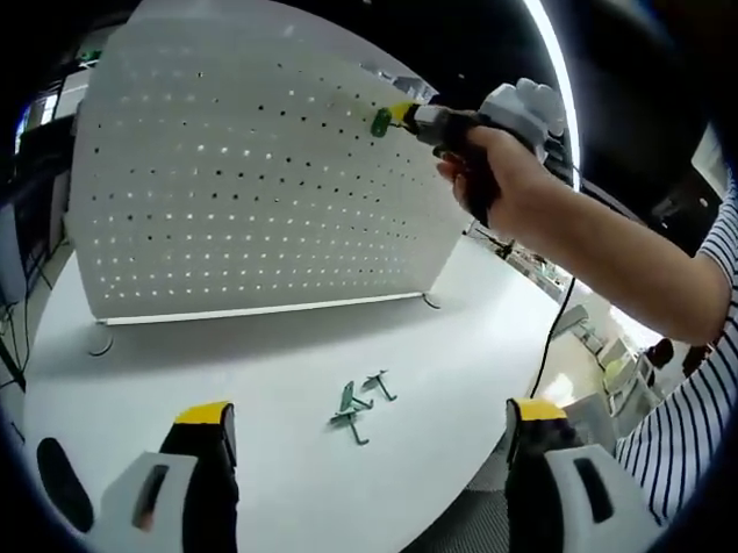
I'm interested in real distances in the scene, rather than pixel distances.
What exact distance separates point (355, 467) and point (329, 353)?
0.171 m

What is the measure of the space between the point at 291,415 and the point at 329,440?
0.171 ft

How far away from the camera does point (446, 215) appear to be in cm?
48.8

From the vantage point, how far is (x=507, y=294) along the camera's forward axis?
0.992 metres

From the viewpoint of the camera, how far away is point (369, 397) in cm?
29.8

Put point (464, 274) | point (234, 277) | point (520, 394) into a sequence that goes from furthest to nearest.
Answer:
point (464, 274), point (520, 394), point (234, 277)

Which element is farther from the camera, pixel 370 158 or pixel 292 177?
pixel 370 158

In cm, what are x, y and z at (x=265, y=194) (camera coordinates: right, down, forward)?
(-12.1, -9.7, 25.9)

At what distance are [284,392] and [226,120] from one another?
310mm

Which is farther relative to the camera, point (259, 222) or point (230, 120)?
point (259, 222)

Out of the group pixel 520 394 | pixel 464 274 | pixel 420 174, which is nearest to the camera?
pixel 420 174

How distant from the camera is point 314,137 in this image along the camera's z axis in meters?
0.250

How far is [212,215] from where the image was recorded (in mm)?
234

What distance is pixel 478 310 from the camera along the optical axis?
68.7cm

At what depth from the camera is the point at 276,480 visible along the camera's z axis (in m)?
0.162

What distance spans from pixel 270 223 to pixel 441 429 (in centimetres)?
35.7

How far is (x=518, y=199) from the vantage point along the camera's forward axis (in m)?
0.145

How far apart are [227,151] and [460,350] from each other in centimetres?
52.3

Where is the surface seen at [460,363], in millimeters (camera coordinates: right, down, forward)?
(180, 168, 437)

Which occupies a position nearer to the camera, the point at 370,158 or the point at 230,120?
the point at 230,120

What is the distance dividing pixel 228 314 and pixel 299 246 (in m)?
0.148

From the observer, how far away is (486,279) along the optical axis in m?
1.047

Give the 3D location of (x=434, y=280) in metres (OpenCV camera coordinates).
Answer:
(0.169, 0.010, 0.623)
